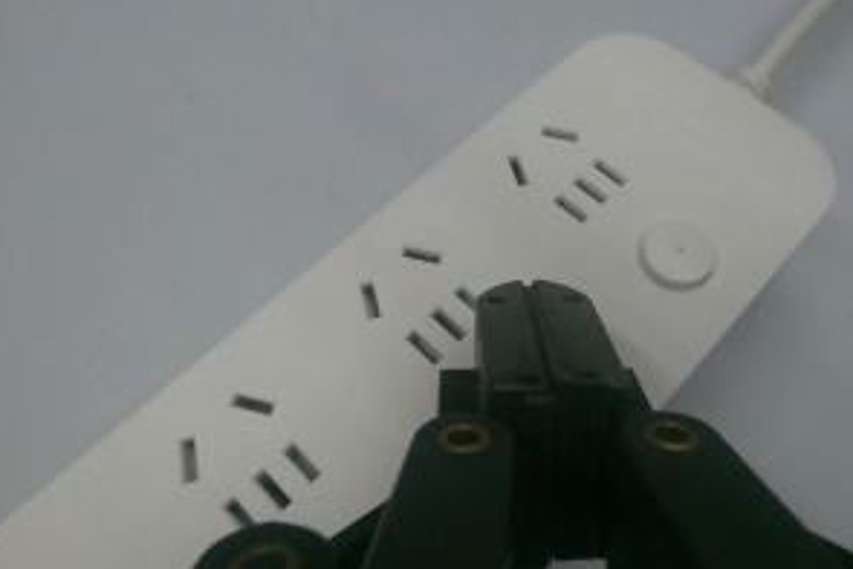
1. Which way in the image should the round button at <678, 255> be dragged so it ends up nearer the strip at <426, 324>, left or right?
Left.
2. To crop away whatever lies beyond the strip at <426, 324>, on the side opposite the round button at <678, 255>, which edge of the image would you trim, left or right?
Left.
